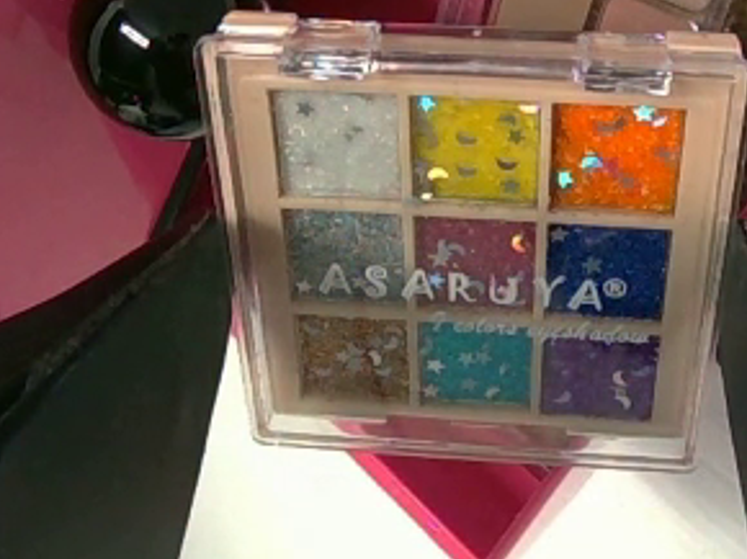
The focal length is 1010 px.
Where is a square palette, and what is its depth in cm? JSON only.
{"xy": [477, 217], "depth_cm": 14.1}
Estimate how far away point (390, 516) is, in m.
0.353
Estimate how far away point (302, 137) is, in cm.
13.7
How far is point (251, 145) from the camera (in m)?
0.138
